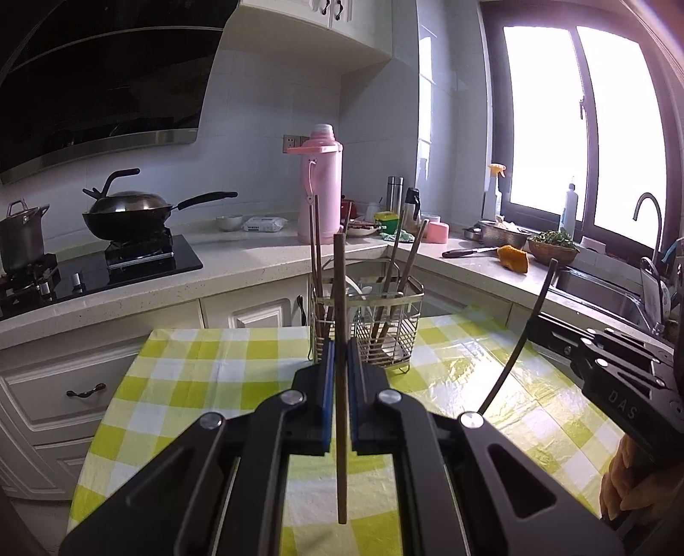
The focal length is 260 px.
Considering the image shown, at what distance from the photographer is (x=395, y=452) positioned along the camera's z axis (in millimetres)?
64

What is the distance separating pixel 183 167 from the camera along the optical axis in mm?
850

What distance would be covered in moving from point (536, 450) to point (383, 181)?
42.96 inches

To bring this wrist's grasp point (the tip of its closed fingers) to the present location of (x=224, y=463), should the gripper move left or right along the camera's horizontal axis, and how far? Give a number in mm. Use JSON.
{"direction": "left", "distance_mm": 34}

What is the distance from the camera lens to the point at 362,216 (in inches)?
46.16

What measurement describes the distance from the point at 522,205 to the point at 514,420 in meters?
1.162

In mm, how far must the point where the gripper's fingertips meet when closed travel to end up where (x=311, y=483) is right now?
207

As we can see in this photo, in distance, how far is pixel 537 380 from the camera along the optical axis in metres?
0.368

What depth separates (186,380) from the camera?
1.141 ft

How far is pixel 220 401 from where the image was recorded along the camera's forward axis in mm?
323

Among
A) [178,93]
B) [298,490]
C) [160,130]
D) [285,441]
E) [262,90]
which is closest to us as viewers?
[285,441]

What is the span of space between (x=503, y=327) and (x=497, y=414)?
30.7 centimetres

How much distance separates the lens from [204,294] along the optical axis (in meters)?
0.503

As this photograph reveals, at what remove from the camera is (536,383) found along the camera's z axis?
0.359 meters

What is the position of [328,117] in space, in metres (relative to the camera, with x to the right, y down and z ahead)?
(-0.066, -0.849, 1.177)

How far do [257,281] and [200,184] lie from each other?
0.656 m

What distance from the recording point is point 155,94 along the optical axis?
21.08 inches

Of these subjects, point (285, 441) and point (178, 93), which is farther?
point (178, 93)

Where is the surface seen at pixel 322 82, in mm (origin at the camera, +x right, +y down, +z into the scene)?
(-96, -1019, 1071)

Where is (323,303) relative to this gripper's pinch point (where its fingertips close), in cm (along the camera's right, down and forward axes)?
(-2.1, -0.7, 19.8)

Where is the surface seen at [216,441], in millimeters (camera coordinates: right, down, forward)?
(-35, 44, 58)

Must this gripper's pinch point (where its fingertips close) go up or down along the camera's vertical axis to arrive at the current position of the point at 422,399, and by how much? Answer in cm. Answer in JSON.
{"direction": "down", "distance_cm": 14.0}

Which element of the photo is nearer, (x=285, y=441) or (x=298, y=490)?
(x=285, y=441)

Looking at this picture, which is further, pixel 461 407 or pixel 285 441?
pixel 461 407

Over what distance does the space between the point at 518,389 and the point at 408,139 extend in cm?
96.5

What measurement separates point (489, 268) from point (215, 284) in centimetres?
69.2

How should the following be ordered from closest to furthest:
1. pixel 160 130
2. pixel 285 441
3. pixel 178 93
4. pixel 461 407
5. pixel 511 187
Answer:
pixel 285 441 < pixel 461 407 < pixel 178 93 < pixel 160 130 < pixel 511 187
